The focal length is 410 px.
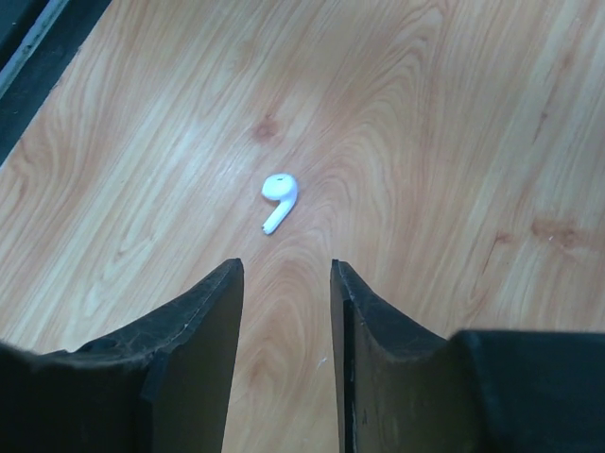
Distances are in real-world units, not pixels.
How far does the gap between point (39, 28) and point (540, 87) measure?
0.292 meters

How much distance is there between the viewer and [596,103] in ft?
0.765

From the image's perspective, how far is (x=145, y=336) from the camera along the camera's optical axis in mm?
80

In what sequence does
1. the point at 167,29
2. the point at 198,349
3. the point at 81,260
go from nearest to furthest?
1. the point at 198,349
2. the point at 81,260
3. the point at 167,29

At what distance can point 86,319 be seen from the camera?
0.670 feet

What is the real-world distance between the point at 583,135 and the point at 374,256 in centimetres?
14.0

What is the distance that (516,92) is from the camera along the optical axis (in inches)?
9.14

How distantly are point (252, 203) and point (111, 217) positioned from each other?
0.075 meters

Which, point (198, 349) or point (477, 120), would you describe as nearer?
point (198, 349)

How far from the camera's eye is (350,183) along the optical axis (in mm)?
220

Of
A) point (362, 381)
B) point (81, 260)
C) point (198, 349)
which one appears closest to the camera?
point (362, 381)

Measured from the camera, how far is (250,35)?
0.755 ft

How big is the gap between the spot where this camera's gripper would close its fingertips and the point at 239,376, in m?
0.083

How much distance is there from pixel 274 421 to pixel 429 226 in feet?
0.422

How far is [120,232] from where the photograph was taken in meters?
0.211

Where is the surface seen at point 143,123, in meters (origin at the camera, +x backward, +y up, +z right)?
(-0.220, 0.057, -0.087)

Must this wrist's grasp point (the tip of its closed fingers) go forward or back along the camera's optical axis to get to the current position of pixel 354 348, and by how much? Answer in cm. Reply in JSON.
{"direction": "back", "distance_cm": 7.2}

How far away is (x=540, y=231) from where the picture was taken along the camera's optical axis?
0.221 meters

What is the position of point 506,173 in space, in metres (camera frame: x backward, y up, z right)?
(-0.225, 0.030, 0.113)

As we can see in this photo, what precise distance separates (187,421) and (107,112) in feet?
0.628

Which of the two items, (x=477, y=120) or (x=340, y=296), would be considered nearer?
(x=340, y=296)

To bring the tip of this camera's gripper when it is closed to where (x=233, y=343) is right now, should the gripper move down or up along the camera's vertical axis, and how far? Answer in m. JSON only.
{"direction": "down", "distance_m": 0.021}

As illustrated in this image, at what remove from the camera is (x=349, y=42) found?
23.2cm

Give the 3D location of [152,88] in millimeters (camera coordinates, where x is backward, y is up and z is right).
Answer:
(-223, 77, -83)

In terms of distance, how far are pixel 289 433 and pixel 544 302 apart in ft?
0.491

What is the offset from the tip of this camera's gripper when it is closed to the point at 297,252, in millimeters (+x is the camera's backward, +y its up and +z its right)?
(-64, 4, 5)

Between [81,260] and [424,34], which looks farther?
[424,34]
